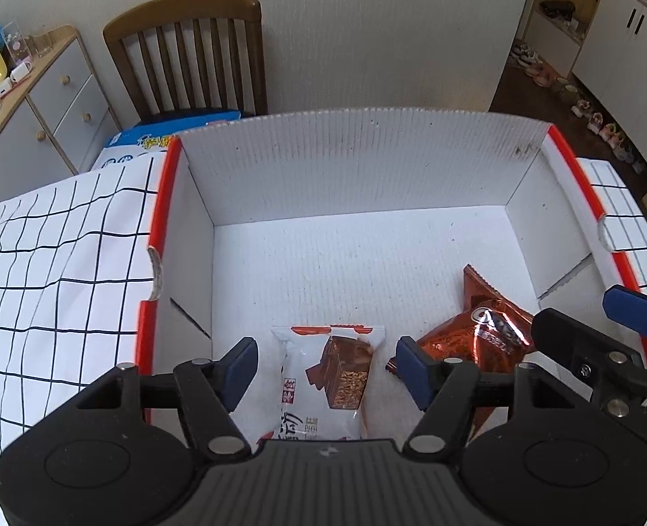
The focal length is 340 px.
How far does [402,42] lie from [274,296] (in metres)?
0.903

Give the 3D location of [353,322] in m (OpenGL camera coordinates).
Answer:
(0.022, -0.043, -0.244)

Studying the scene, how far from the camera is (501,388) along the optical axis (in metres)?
0.085

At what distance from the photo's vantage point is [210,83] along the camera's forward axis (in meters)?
0.815

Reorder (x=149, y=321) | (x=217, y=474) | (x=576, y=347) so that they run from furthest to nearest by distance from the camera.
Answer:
(x=149, y=321) → (x=576, y=347) → (x=217, y=474)

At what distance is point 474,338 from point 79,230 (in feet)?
1.172

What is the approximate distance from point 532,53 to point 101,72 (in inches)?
102.59

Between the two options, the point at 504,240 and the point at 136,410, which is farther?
the point at 504,240

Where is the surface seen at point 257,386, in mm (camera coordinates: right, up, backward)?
(-46, -85, -222)

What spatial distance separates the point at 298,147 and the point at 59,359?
10.55 inches

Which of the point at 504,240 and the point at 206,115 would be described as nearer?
the point at 504,240

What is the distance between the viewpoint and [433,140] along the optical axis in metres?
0.220

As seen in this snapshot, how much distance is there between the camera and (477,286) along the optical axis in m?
0.222

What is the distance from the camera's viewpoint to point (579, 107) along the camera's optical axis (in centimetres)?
155.7

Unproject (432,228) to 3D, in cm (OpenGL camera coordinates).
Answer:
(9.3, 3.0, -28.2)

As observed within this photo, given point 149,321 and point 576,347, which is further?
point 149,321

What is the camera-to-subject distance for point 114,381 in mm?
82

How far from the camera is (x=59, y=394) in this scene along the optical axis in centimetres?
20.9

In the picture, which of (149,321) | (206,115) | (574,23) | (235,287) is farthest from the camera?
(574,23)

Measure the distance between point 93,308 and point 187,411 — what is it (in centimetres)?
24.4

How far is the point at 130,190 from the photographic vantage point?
0.956 ft

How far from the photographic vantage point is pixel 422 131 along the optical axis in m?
0.213

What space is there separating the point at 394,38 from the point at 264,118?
0.854m
